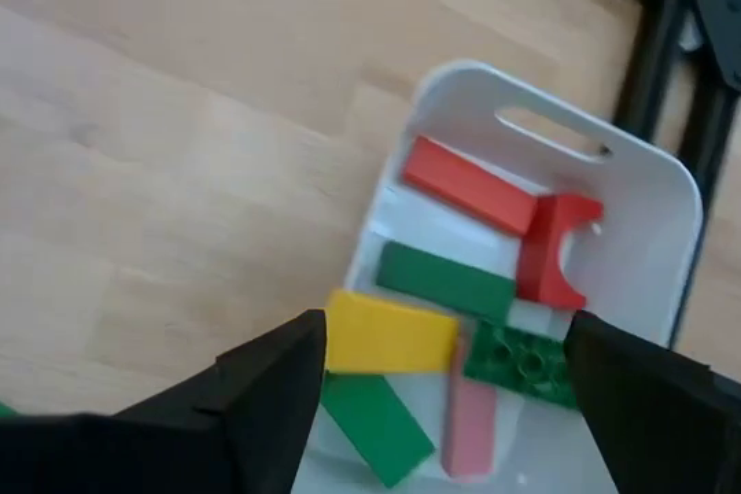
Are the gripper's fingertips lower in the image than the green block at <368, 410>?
No.

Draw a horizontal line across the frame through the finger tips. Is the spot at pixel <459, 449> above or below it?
Below.

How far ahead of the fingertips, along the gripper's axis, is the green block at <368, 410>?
7.1 cm.

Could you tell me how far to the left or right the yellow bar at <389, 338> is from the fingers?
Left: 1.9 cm.

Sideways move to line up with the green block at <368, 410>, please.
Left: 3.0 cm.

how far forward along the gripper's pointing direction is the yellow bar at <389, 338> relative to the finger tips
7.4 cm.

